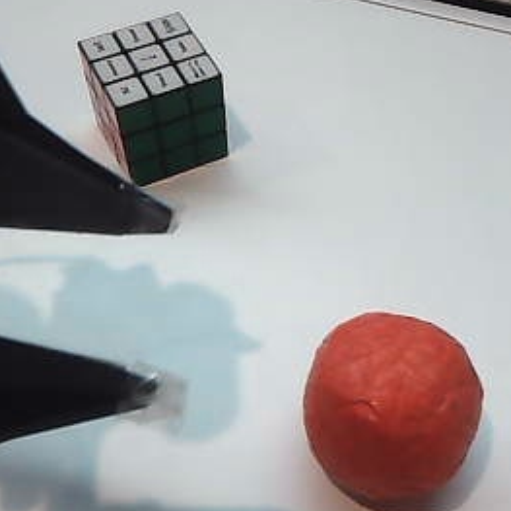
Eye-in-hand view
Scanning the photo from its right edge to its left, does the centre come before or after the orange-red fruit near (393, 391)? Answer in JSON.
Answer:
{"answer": "after"}
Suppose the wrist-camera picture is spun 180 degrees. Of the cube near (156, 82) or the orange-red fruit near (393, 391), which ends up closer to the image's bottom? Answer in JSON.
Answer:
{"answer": "the cube"}
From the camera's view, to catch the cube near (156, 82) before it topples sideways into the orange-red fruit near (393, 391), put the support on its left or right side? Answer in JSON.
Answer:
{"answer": "right"}
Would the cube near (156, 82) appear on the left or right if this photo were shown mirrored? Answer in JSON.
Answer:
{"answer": "right"}
